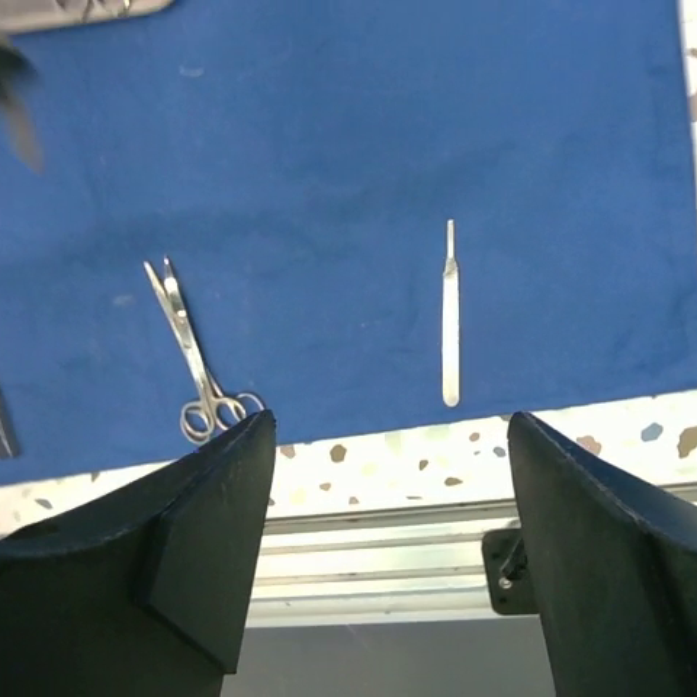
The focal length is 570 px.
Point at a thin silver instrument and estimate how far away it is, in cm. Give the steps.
Location: (450, 269)
Edge pixels: (450, 219), (450, 407)
Size in pixels = 407 - 219 = 188 px
Actual size ≈ 12.6 cm
Distance from the camera = focal length * actual size / size in pixels = 570 * 12.6 / 188 = 38.2 cm
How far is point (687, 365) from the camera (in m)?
0.343
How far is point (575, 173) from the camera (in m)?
0.334
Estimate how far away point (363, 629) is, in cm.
47.3
